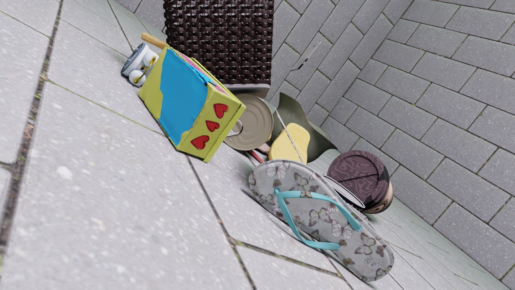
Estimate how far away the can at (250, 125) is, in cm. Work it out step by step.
Edge pixels: (256, 96), (242, 150)
Real size ≈ 13.2 cm
Size in pixels = sqrt((256 - 242)^2 + (150 - 96)^2) = 56 px
Focal length ≈ 370 px
Depth = focal length * real size / size in pixels = 370 * 13.2 / 56 = 87.2 cm
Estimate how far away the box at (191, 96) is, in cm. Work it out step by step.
Edge pixels: (147, 77), (228, 133)
Real size ≈ 17.8 cm
Size in pixels = sqrt((228 - 147)^2 + (133 - 77)^2) = 98 px
Depth = focal length * real size / size in pixels = 370 * 17.8 / 98 = 67.2 cm
